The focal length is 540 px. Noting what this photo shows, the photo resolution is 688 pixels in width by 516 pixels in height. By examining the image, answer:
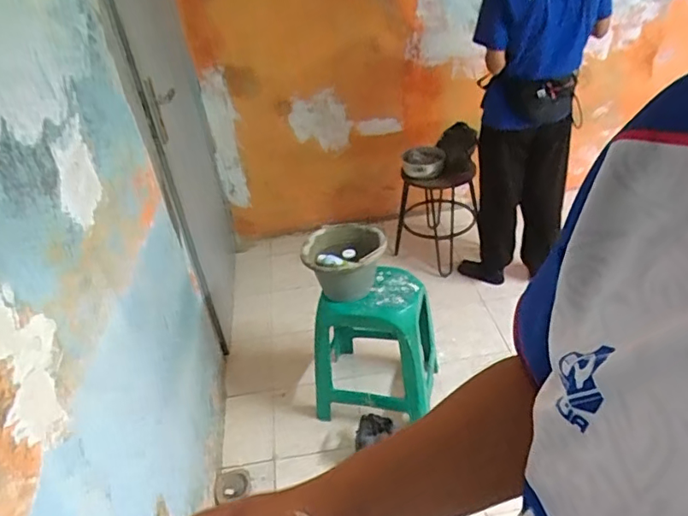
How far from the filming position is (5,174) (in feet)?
2.736

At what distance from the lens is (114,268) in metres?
1.224

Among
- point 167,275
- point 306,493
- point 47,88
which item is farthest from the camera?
point 167,275

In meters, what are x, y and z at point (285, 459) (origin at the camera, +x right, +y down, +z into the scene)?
(-0.196, 0.668, 1.786)

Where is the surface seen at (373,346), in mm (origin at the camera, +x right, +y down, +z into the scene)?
(116, 344, 2089)

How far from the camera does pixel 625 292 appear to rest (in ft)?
0.814

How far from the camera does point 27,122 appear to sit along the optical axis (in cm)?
92.8

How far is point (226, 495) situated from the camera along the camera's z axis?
1.646 metres

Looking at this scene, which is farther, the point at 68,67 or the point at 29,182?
the point at 68,67

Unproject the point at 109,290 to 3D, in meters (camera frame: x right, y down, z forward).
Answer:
(-0.513, 0.070, 1.180)

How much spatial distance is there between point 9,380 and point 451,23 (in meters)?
2.150

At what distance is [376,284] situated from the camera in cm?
170.2

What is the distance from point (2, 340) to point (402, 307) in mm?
1106

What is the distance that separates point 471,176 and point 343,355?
39.81 inches

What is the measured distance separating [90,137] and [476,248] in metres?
1.812

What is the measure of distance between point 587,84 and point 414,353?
1.676 m

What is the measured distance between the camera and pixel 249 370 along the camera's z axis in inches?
83.27

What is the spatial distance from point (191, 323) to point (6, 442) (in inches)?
44.09

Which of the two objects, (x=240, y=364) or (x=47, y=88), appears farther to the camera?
(x=240, y=364)

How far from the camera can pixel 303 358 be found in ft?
7.320

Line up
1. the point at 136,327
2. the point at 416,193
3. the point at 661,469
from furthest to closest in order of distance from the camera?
the point at 416,193
the point at 136,327
the point at 661,469

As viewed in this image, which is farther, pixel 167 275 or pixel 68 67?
pixel 167 275

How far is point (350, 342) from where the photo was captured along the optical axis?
2.081m
